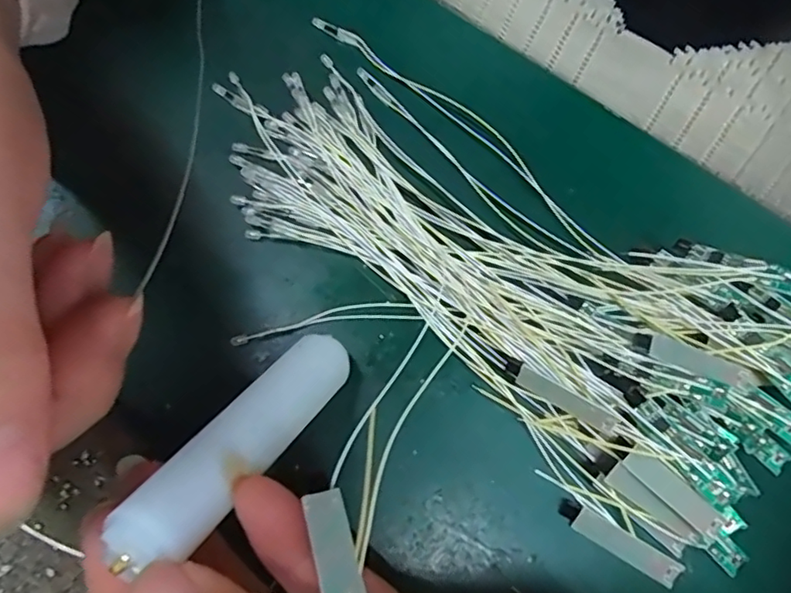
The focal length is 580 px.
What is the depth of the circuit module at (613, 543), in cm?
17.5
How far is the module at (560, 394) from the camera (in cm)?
17.7
